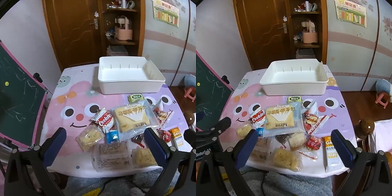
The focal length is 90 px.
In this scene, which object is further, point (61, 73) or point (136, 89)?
point (61, 73)

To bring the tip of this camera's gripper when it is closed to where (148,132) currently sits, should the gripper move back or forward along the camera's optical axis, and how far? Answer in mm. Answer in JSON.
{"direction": "back", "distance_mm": 41}

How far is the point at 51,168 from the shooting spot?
232 millimetres

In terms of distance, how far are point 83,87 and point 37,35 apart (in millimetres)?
1181

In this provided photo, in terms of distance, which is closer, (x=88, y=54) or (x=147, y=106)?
(x=147, y=106)

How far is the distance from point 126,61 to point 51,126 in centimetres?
54.6

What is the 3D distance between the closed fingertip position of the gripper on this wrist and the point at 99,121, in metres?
0.19

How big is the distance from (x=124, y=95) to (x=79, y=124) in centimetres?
23.9

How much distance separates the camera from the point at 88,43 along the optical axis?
1374 millimetres

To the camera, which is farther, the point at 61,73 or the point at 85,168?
the point at 61,73

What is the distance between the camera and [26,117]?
1.522ft

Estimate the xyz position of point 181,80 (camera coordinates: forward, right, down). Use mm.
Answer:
(1181, 1553, -361)

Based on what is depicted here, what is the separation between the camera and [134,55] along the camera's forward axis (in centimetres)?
100.3

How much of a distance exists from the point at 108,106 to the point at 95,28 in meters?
1.39

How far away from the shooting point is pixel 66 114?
1.271ft

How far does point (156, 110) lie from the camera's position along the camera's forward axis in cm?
29.1

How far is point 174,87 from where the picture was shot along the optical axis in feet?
4.26

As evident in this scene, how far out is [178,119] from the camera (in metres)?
0.29

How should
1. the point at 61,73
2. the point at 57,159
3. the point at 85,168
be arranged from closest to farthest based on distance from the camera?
1. the point at 85,168
2. the point at 57,159
3. the point at 61,73

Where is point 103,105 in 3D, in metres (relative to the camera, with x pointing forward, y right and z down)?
(0.397, 0.022, 0.031)

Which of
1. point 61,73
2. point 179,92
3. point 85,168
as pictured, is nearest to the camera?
point 85,168

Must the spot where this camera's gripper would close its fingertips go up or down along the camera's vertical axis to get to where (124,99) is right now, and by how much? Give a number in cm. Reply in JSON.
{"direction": "up", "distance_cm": 3.2}

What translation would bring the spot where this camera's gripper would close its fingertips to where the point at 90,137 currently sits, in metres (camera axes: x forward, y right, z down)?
(0.145, -0.032, 0.083)

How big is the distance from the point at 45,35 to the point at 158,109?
5.466 ft

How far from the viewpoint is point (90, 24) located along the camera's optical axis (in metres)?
1.11

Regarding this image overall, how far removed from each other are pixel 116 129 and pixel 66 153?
20.5 cm

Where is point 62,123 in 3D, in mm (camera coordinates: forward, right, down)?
(362, -150, 104)
